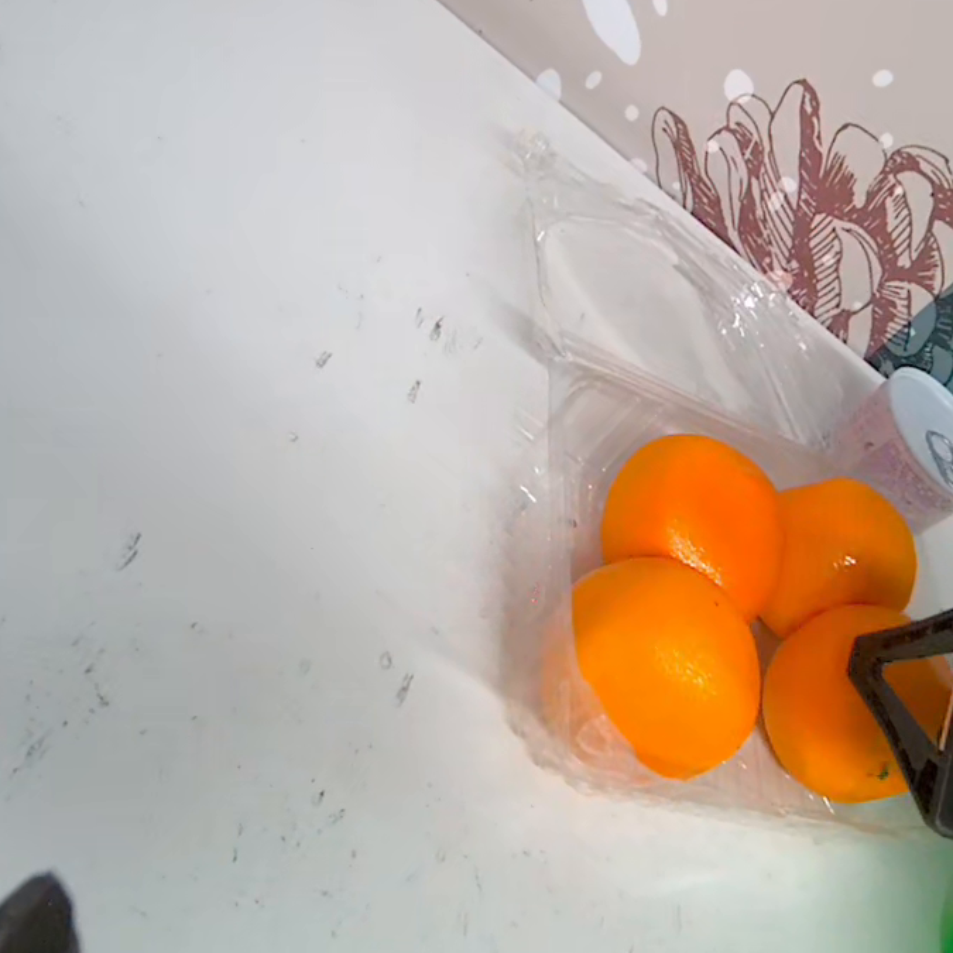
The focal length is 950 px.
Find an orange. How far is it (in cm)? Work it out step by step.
Location: (667, 647)
Edge pixels: (601, 702), (740, 614)
Span in the image = √((740 − 601)² + (702 − 614)²) = 165 px
Actual span ≈ 5.6 cm
Distance = focal length × actual span / span in the image = 950 × 5.6 / 165 = 32.2 cm
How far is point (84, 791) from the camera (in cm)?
25.6
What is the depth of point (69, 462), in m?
0.301
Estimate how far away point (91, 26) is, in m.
0.401
